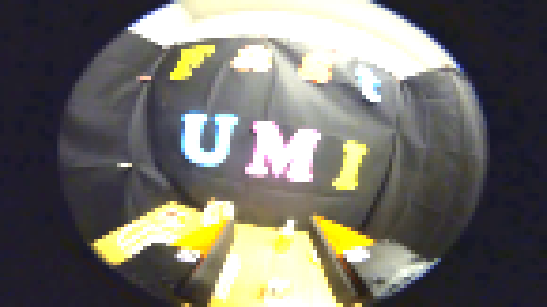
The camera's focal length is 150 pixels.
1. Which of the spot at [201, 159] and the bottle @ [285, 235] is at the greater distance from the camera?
The spot at [201, 159], I'd say.
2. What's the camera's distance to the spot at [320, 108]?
The camera is 71.9 cm from the spot at [320, 108].
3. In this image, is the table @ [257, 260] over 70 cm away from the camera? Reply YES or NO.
NO
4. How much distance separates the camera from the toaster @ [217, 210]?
Close to 53.4 cm.
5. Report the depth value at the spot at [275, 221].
Somewhere near 77.0 cm.
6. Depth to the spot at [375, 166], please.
Around 76.8 cm.
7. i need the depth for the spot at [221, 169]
The spot at [221, 169] sits about 73.5 cm away.
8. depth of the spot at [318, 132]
That's 73.2 cm.
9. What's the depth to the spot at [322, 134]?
Approximately 73.5 cm.
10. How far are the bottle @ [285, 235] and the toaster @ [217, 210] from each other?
I get 29.2 cm.
